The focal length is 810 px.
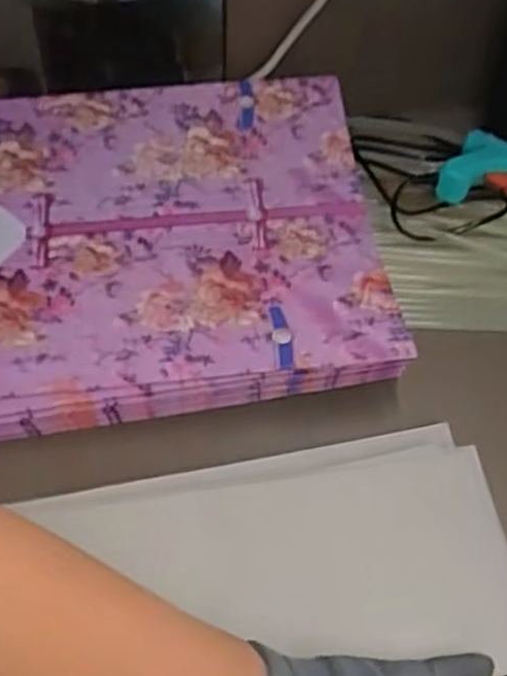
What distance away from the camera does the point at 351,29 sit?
64.9 cm

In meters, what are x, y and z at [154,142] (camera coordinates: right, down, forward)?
(-0.077, -0.150, 0.634)

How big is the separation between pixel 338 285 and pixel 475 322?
0.120 m

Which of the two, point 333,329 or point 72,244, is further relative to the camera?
point 72,244

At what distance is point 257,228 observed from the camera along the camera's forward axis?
0.586 metres

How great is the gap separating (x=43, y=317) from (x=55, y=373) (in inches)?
1.98

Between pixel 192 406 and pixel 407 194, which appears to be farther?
pixel 407 194

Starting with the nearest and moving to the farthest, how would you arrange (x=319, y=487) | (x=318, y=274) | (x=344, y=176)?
(x=319, y=487), (x=318, y=274), (x=344, y=176)

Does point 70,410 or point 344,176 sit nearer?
point 70,410

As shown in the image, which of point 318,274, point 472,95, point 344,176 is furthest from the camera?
point 472,95

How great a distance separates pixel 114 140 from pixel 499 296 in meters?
0.318

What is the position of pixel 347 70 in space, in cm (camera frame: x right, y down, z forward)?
(7.8, -22.1, 68.2)

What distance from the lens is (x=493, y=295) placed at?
61.0 centimetres

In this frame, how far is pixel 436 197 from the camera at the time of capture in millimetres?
614

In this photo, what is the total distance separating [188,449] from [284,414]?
0.071m

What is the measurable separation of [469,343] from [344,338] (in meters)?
0.134

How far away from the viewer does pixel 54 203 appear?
599 millimetres

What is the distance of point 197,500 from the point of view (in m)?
0.476

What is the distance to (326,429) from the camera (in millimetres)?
526

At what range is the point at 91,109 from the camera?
656 mm

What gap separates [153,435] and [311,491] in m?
0.113

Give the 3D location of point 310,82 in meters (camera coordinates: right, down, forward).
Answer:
(0.046, -0.206, 0.665)

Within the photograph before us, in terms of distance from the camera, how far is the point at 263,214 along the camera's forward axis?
593mm
